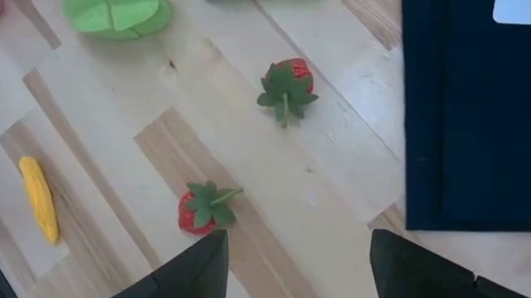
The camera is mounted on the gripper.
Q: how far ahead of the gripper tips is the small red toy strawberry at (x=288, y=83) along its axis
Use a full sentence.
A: Along the tool axis, the small red toy strawberry at (x=288, y=83) sits beyond the tool tip by 13.6cm.
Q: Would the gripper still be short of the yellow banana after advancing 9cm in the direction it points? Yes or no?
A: yes
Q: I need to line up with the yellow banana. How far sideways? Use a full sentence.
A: The left-right offset of the yellow banana with respect to the end effector is 17.9cm to the left.
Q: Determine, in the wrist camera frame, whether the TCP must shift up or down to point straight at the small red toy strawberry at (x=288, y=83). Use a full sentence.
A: For pointing at the small red toy strawberry at (x=288, y=83), the required shift in the wrist image is up.
